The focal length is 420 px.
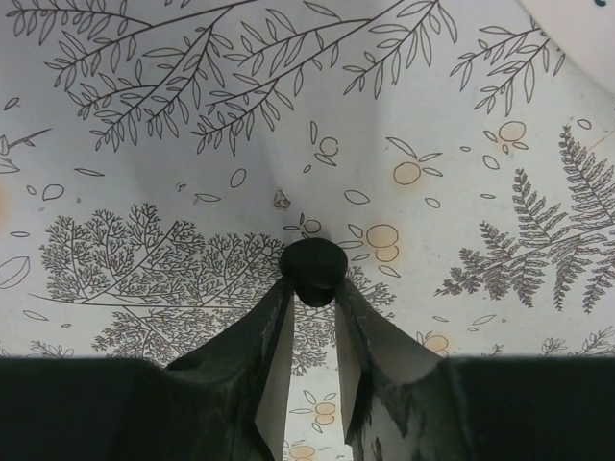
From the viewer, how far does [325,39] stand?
0.368 feet

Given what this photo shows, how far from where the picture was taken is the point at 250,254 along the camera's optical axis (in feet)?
0.484

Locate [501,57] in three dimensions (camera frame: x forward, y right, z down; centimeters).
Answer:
(11.5, 5.4, -4.8)

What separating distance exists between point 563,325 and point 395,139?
11.1 cm

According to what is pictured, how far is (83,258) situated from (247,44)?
94mm

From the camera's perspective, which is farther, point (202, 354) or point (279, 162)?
point (279, 162)

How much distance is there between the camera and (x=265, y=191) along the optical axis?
0.442ft

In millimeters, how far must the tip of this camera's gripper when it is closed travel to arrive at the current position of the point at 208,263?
39

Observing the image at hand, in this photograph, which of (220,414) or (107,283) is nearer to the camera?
(220,414)

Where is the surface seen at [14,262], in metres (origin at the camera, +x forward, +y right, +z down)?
(0.147, -0.103, 0.011)

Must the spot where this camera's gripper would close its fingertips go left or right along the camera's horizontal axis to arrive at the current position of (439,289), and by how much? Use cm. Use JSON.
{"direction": "right", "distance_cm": 4.8}

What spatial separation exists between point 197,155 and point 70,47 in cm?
4.3

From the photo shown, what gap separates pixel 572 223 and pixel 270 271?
108 millimetres

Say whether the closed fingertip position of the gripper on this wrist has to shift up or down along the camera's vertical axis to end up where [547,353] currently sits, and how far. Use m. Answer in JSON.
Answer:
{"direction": "down", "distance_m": 0.034}

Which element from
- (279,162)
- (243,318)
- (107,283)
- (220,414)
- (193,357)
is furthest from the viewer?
(107,283)

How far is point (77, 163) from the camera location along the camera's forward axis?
12.9cm

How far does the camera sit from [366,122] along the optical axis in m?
0.124

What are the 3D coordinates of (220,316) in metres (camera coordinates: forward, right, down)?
(0.162, -0.034, 0.033)

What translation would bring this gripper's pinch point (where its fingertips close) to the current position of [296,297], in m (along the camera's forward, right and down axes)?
(0.009, -0.007, 0.005)

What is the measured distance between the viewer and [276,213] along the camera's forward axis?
0.139 metres

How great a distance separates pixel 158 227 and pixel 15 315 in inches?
2.86

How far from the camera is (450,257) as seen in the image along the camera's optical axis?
14.9 cm

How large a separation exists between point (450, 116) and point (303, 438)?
0.165 meters

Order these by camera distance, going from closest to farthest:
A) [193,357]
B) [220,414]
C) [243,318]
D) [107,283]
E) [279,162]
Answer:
[220,414] < [193,357] < [243,318] < [279,162] < [107,283]

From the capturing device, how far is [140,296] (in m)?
0.156

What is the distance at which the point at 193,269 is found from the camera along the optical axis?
150mm

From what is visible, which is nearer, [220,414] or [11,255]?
[220,414]
